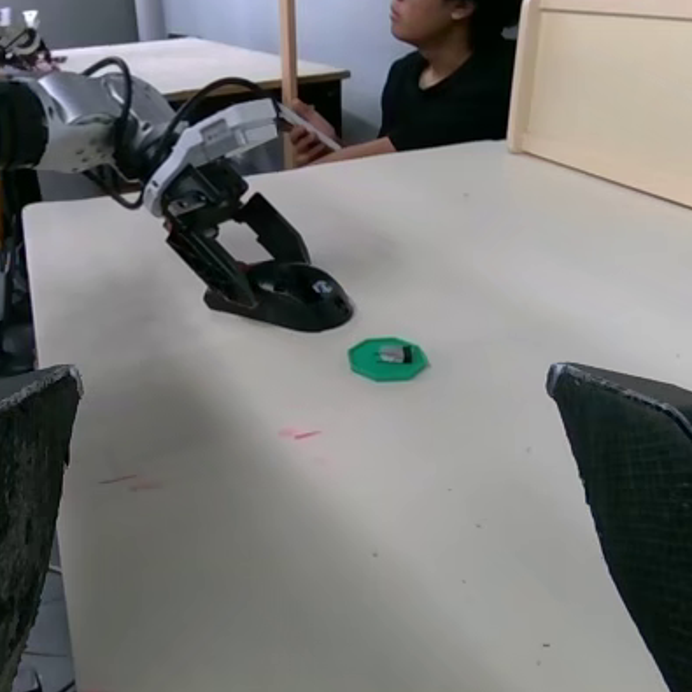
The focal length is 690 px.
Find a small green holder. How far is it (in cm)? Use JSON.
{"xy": [367, 365], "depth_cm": 41.9}
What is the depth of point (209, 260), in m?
0.479
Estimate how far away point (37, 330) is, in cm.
49.5
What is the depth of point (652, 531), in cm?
7.8
